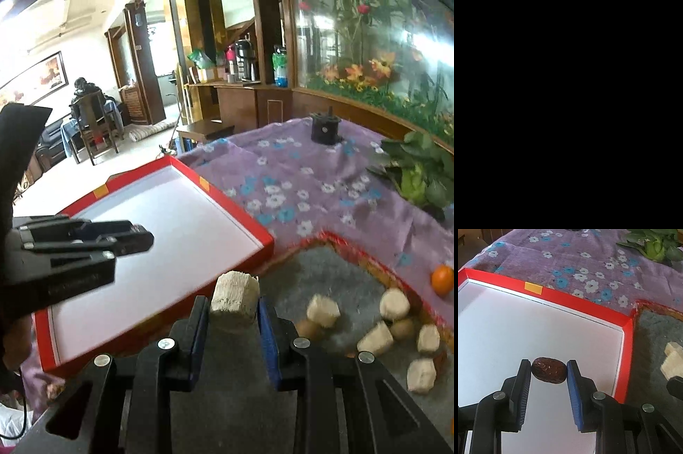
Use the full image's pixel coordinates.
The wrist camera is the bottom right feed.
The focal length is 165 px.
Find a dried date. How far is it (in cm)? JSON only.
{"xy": [549, 374], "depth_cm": 11.5}
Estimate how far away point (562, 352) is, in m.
0.180
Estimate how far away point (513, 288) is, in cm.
22.5
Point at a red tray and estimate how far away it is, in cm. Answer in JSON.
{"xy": [629, 339], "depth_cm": 17.4}
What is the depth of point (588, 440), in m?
0.125
